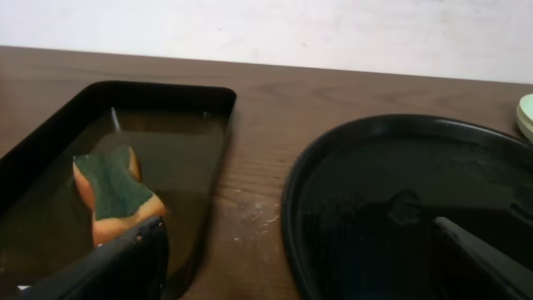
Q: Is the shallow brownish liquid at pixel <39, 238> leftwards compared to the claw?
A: Yes.
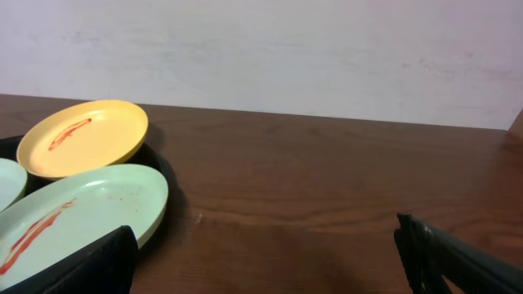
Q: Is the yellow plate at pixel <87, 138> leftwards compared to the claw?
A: Yes.
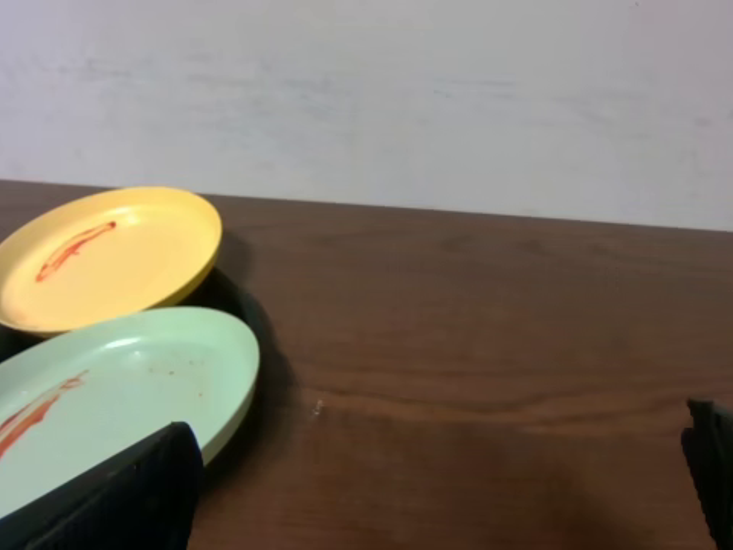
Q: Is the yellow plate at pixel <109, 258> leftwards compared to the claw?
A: Yes.
